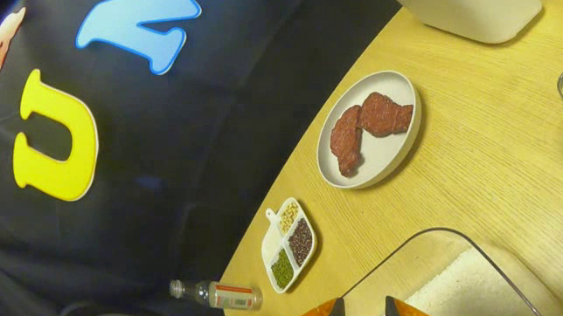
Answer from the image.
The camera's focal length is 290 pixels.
> Is the rice tray at pixel column 495, row 303 in excess of 8 centimetres from the lens?
Yes.
> Is it more than 20 centimetres from the camera to the spot at pixel column 327, row 308?
No.
> Can you tell how much farther the camera is from the spot at pixel column 378, row 275 than from the spot at pixel column 559, row 127? Round it. Write numbers in words.
Thirteen centimetres.
